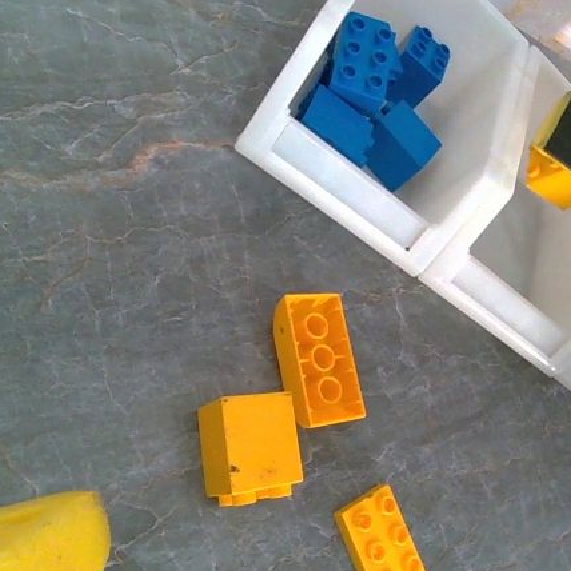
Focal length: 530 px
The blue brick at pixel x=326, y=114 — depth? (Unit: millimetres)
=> 287 millimeters
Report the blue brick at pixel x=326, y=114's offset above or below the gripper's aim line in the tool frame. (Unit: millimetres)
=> 49 millimeters up
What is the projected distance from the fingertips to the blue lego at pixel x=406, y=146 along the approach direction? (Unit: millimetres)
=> 261 millimeters
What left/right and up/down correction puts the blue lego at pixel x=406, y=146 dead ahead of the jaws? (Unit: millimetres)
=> 26 millimeters right; 30 millimeters up
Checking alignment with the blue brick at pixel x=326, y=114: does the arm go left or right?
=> left
